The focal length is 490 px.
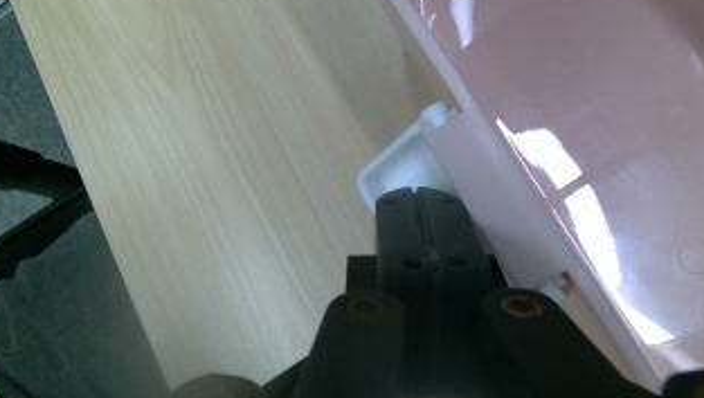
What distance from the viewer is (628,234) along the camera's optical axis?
18.6 centimetres

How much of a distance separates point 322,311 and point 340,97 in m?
0.098

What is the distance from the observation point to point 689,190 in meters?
0.181

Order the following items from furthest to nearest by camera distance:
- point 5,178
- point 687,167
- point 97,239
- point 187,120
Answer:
point 5,178 → point 97,239 → point 187,120 → point 687,167

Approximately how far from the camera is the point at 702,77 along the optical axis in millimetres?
181

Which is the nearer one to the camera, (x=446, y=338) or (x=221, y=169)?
(x=446, y=338)

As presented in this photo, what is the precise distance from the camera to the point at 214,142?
0.798 ft

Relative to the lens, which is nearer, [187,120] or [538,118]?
[538,118]

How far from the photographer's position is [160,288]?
9.74 inches

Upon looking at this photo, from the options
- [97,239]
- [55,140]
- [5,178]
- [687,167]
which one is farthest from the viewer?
[55,140]

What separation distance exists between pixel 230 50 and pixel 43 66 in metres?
0.115

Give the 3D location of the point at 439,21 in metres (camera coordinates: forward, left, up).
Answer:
(0.213, -0.039, 0.078)

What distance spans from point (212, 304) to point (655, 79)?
21.7 centimetres

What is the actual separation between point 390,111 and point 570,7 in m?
0.086

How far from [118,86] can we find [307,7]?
11.0 cm

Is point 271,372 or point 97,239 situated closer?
point 271,372

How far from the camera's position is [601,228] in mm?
189

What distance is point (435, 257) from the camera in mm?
87

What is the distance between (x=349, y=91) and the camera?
0.225m

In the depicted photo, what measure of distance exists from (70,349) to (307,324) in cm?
20.6

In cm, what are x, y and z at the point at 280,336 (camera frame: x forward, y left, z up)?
(22.8, 3.3, -6.4)

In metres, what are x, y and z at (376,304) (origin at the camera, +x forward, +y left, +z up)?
(0.075, -0.004, -0.016)

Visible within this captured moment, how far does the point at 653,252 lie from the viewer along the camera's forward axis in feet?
0.602
